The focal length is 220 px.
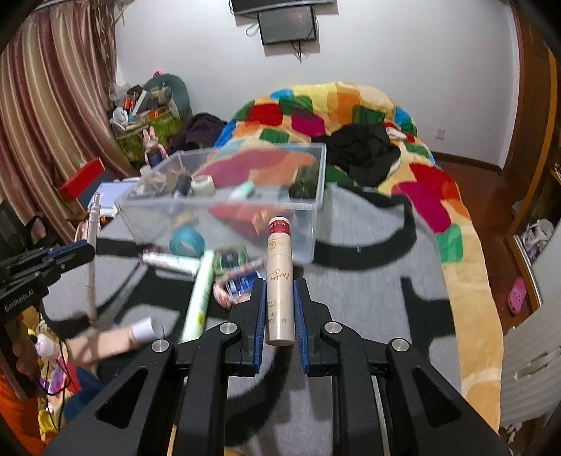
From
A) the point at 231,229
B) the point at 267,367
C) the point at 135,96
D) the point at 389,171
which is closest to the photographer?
the point at 267,367

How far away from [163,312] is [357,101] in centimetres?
92.1

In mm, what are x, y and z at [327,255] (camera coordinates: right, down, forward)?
(50, 29, 230)

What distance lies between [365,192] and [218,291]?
233 mm

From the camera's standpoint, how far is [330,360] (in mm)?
64

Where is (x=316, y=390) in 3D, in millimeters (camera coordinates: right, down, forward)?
(26, 115, 124)

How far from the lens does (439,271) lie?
19.0cm

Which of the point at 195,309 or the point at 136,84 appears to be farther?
the point at 136,84

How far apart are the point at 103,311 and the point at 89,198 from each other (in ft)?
3.390

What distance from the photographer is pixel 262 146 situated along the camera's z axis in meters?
0.311

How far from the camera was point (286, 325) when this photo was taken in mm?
100

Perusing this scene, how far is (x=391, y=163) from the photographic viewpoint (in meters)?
0.566

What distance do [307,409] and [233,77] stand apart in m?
1.939

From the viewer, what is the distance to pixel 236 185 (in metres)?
0.363

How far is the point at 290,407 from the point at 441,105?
2.084 m

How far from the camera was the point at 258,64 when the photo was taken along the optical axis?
1353mm

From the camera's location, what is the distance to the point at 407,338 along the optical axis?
0.474 feet

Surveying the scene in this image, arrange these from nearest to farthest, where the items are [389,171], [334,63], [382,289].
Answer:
[382,289], [389,171], [334,63]

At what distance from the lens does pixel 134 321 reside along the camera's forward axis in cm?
17.3

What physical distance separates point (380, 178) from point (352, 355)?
584 mm

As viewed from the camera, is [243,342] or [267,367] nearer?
[243,342]

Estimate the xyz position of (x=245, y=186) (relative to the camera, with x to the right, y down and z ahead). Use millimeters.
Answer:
(-53, -64, 327)

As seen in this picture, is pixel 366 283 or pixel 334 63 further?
pixel 334 63
